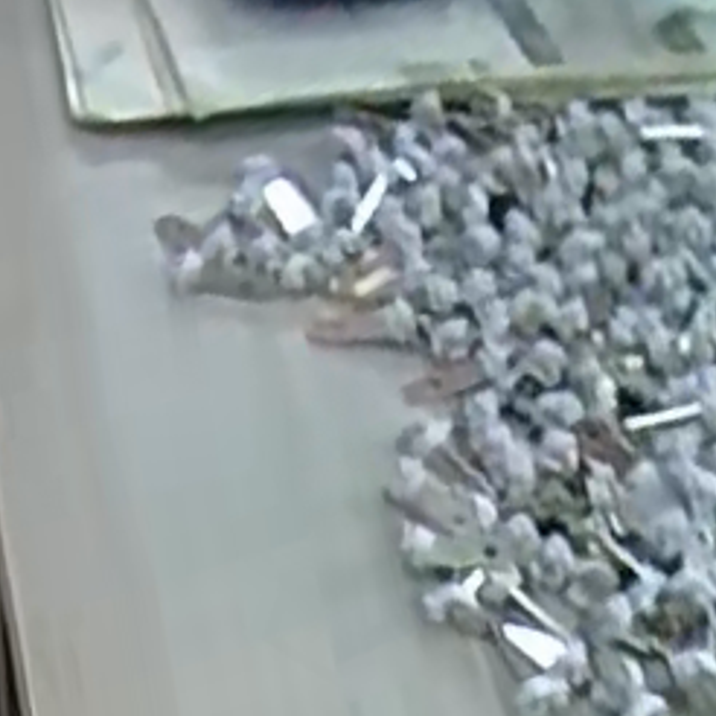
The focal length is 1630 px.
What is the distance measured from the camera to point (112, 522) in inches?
12.60

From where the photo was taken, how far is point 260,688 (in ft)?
1.01

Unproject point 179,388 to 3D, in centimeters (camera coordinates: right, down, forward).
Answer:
(-3.8, 0.6, 34.2)

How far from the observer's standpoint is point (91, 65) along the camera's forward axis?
1.267 ft

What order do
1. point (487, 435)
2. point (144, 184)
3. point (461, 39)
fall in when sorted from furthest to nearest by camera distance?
point (461, 39) > point (144, 184) > point (487, 435)

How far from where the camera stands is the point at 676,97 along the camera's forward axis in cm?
40.6

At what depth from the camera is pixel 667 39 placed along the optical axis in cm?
41.6

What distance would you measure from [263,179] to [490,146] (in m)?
0.05

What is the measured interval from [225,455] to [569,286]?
0.09 m

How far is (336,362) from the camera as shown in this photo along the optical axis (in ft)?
1.16

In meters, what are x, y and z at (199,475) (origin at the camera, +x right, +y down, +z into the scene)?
(-0.032, 0.024, 0.330)

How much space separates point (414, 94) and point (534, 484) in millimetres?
110

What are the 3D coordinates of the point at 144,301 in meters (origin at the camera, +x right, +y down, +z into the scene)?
(-0.046, -0.012, 0.353)

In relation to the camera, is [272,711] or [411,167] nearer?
[272,711]

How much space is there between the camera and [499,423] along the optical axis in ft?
1.11

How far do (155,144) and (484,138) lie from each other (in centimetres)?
7.7

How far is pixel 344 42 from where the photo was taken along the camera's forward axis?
0.40 m

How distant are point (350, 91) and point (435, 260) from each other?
5.4cm

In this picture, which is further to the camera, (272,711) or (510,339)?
(510,339)

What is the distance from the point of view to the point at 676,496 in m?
0.33

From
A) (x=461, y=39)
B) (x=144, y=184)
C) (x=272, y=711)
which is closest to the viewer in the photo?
(x=272, y=711)

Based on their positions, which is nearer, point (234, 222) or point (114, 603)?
point (114, 603)

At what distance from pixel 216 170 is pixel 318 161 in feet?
0.08
